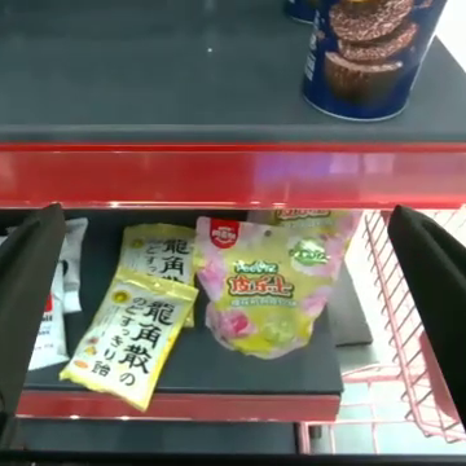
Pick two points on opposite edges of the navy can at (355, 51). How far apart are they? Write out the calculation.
Real size ≈ 5.9 cm
Edges: (311, 42), (420, 65)
Apparent size = √((420 - 311)² + (65 - 42)²) = 111 px
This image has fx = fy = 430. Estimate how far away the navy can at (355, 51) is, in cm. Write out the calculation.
Distance from the camera = focal length · real size / apparent size = 430 · 5.9 / 111 = 22.9 cm
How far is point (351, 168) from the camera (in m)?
0.246
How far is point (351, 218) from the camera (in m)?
0.537
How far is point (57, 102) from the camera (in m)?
0.266
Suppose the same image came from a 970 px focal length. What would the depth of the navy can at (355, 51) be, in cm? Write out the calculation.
Distance from the camera = focal length · real size / apparent size = 970 · 5.9 / 111 = 51.6 cm
